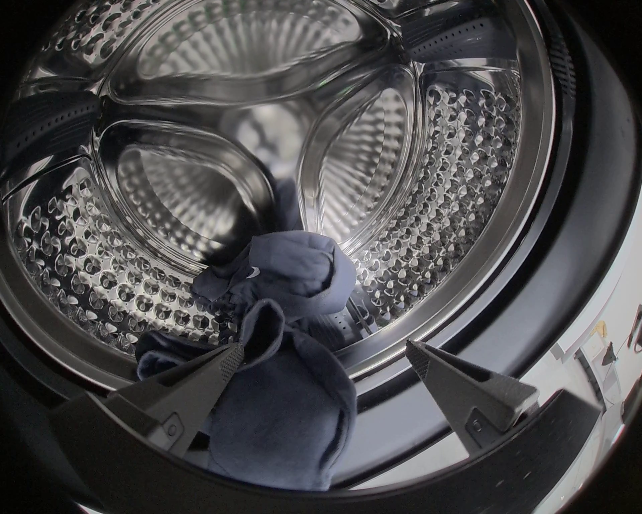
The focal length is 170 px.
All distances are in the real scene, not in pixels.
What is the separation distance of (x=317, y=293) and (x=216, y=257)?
0.20m

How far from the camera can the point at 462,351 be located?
10.0 centimetres

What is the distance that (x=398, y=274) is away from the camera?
0.27 metres

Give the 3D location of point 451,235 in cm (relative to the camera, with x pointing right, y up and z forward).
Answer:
(18.6, 2.9, 21.0)

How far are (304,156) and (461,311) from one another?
23.9cm

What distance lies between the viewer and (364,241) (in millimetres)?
353

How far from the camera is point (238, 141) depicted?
0.17 meters

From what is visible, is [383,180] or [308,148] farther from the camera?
[383,180]

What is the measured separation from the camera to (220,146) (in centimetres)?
16.9

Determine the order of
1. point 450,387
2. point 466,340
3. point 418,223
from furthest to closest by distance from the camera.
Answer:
1. point 418,223
2. point 466,340
3. point 450,387

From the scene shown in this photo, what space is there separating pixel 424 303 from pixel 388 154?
26.9 centimetres

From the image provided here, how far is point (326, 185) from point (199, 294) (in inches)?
10.07

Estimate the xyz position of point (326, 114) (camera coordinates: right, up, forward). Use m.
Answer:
(0.007, 0.178, 0.182)

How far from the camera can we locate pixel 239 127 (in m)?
0.16

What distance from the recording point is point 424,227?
25.1cm

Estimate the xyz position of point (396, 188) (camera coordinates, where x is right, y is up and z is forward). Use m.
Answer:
(0.148, 0.133, 0.314)

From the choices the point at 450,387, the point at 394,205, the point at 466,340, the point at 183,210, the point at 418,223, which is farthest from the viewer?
the point at 394,205

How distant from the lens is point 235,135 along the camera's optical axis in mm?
168

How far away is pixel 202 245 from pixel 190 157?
0.439 ft

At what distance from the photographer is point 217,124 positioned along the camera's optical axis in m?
0.15

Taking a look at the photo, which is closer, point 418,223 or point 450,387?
point 450,387

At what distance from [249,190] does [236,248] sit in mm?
100

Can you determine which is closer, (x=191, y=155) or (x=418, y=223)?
(x=191, y=155)
